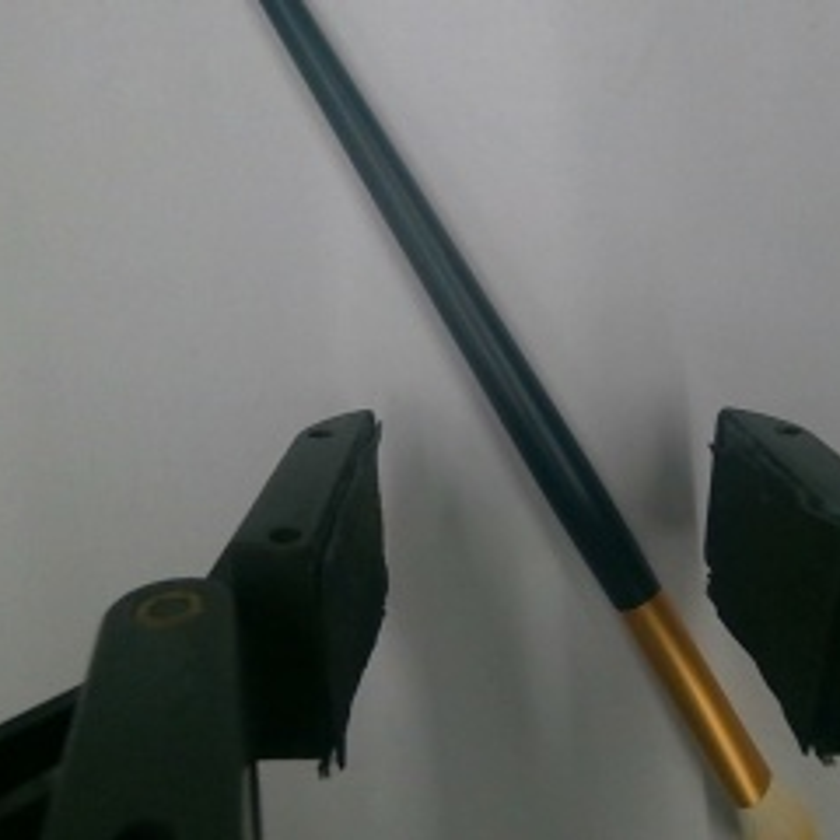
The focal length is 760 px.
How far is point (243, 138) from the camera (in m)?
0.11
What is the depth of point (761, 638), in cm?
8.3
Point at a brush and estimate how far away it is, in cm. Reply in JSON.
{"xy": [600, 516], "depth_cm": 11.1}
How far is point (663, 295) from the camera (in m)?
0.11
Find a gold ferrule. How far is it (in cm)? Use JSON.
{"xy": [656, 628], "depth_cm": 11.1}
